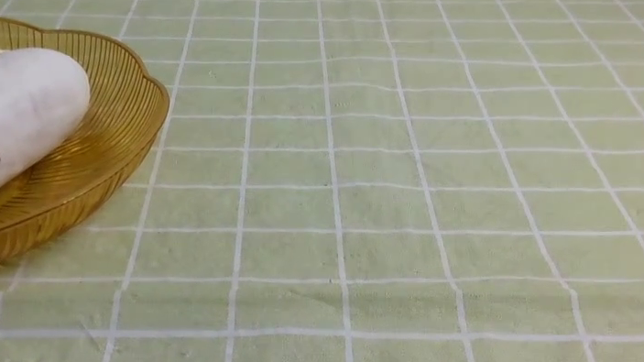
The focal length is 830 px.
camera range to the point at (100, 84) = 48 cm.
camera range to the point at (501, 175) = 47 cm.
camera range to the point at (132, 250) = 39 cm.
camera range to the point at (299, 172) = 46 cm.
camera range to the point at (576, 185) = 46 cm.
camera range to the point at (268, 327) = 35 cm.
